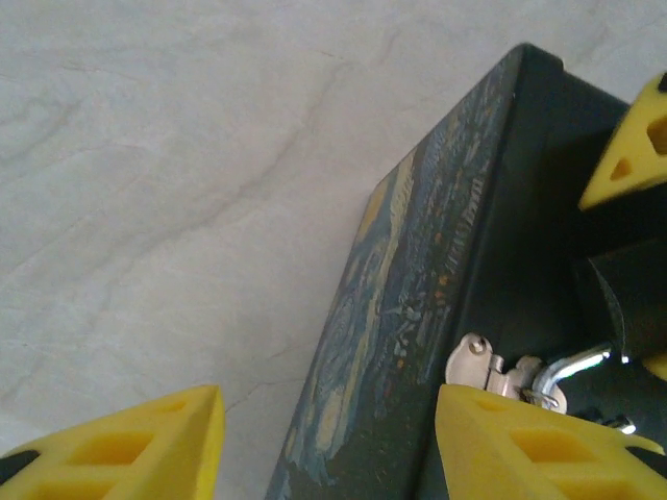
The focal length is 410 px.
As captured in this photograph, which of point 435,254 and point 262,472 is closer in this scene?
point 435,254

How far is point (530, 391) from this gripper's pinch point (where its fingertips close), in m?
0.061

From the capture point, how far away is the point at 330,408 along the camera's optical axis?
0.637 ft

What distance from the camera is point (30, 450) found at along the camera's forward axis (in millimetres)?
63

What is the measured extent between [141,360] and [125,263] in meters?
0.065

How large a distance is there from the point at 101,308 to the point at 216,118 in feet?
0.508

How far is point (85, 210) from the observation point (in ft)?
0.894

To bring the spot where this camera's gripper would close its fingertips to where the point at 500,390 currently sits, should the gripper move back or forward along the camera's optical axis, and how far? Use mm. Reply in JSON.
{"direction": "forward", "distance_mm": 21}

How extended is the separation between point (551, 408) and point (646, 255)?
56 millimetres

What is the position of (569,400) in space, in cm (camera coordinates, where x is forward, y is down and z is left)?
(11.9, 4.4, -7.1)

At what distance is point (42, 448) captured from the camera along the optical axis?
0.064 meters

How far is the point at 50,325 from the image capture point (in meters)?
0.255

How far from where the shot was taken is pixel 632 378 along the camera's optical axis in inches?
4.94

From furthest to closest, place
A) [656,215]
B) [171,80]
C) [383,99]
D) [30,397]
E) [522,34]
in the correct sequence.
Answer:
[522,34]
[383,99]
[171,80]
[30,397]
[656,215]

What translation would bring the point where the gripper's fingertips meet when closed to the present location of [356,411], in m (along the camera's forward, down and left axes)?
(0.066, 0.027, -0.011)

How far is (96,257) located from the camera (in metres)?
0.268

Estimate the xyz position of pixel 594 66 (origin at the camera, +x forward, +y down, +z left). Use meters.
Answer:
(0.380, -0.174, -0.251)

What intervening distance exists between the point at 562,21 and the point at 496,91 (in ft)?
1.076

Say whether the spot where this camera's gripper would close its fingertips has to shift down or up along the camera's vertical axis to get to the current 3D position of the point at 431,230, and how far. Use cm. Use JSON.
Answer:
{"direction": "up", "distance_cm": 4.3}

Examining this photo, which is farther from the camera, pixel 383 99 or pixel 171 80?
pixel 383 99

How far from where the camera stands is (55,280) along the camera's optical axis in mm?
261

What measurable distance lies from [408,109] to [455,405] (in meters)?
0.295

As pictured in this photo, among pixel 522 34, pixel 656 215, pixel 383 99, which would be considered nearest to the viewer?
pixel 656 215

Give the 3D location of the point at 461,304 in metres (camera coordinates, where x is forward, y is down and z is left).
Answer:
(0.119, 0.016, -0.039)

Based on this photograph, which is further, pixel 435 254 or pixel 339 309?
pixel 339 309

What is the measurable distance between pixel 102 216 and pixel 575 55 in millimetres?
428

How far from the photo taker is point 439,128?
194mm
